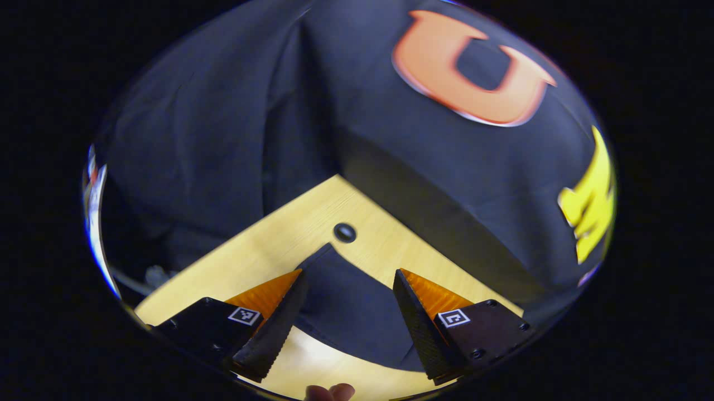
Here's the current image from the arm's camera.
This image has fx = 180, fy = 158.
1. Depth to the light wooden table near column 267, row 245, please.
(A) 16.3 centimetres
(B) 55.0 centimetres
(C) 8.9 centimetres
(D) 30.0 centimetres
D
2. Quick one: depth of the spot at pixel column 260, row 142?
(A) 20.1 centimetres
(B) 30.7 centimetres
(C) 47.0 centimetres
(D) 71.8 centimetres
C
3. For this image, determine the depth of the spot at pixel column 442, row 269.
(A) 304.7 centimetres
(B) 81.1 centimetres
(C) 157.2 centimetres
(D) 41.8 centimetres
D
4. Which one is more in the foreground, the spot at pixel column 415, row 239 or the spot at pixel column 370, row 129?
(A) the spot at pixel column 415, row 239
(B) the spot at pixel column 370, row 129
B
